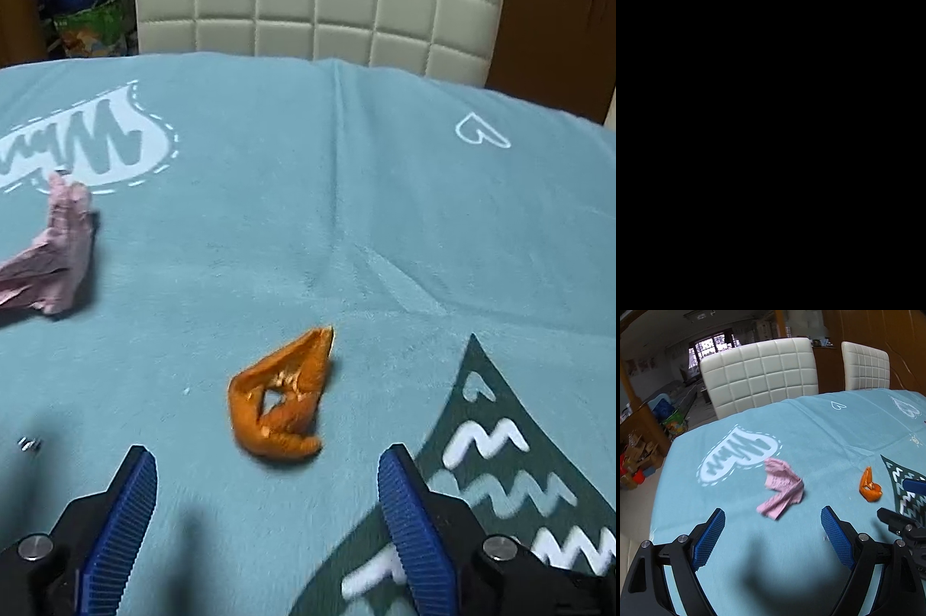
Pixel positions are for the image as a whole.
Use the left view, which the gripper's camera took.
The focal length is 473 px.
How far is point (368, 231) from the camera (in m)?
0.223
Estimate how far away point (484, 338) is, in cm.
18.7
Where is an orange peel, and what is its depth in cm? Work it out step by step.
Position in the image: (283, 398)
Edge pixels: (227, 386), (321, 396)
Size in the image = √((321 − 227)² + (396 − 386)²) = 95 px
Real size ≈ 3.3 cm
Distance = focal length × real size ÷ size in the image = 473 × 3.3 ÷ 95 = 16.4 cm
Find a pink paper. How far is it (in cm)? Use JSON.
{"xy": [54, 260], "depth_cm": 17.9}
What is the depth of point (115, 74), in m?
0.348
